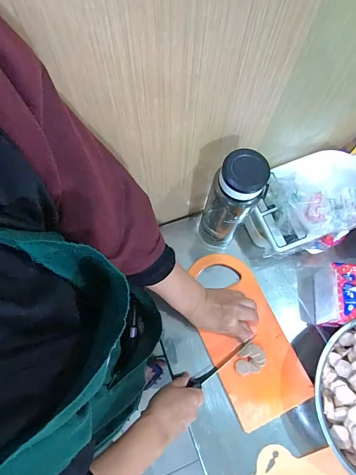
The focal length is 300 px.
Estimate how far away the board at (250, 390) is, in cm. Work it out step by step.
Edge pixels: (202, 257), (281, 415)
Real size ≈ 32.4 cm
Apparent size = √((281 − 202)² + (415 − 257)²) = 177 px
Distance = focal length × real size / apparent size = 300 × 32.4 / 177 = 54.9 cm
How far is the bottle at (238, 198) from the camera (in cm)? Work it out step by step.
Edge pixels: (260, 153), (204, 241)
Real size ≈ 17.7 cm
Apparent size = √((260 − 204)² + (241 − 153)²) = 104 px
Distance = focal length × real size / apparent size = 300 × 17.7 / 104 = 51.1 cm
